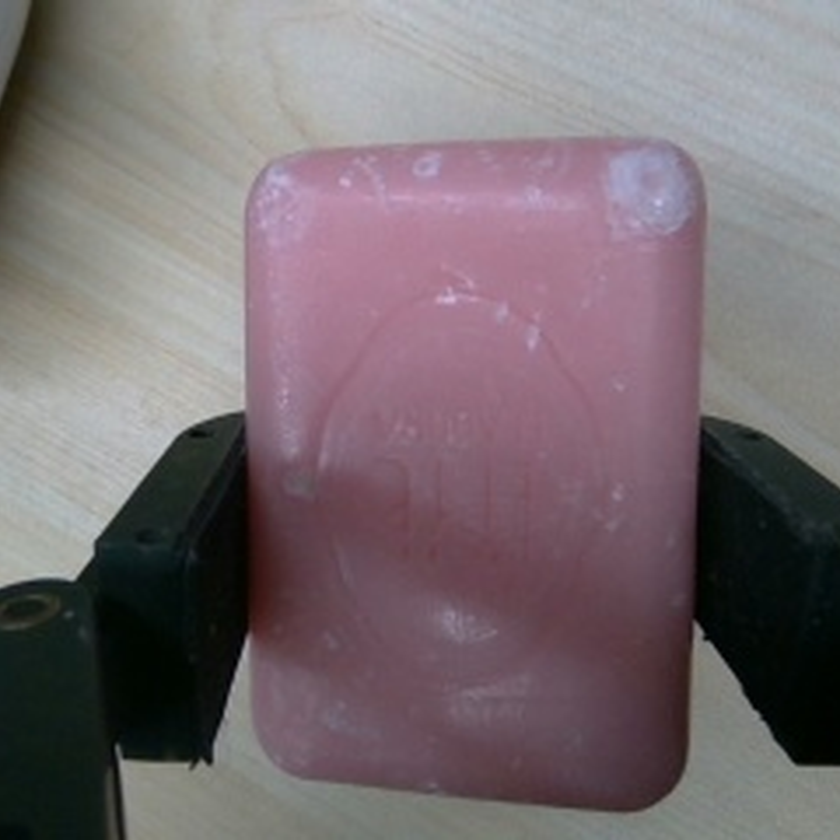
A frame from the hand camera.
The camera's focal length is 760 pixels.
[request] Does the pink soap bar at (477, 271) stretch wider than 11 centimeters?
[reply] No
